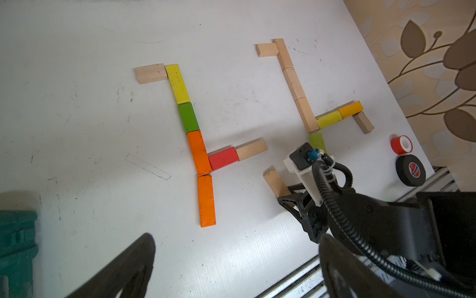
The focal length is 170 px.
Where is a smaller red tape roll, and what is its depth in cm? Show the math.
Location: (401, 144)
Edges: (391, 147), (411, 142)
Span in pixels = √((411 − 391)² + (147 − 142)²) = 21 px
True span ≈ 5.9 cm
Distance = focal length × true span / span in pixels = 170 × 5.9 / 21 = 47.8 cm
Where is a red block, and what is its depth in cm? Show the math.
Location: (223, 158)
Edges: (210, 163), (237, 153)
Span in pixels = √((237 − 210)² + (163 − 153)²) = 29 px
True span ≈ 6.0 cm
Distance = focal length × true span / span in pixels = 170 × 6.0 / 29 = 35.2 cm
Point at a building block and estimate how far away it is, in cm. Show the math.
Location: (199, 152)
Edges: (193, 131), (205, 174)
Span in pixels = √((205 − 193)² + (174 − 131)²) = 45 px
True span ≈ 8.8 cm
Distance = focal length × true span / span in pixels = 170 × 8.8 / 45 = 33.2 cm
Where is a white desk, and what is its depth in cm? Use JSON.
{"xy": [76, 116], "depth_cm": 31.2}
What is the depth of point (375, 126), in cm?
50.4
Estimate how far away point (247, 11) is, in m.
0.48
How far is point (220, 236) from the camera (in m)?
0.32
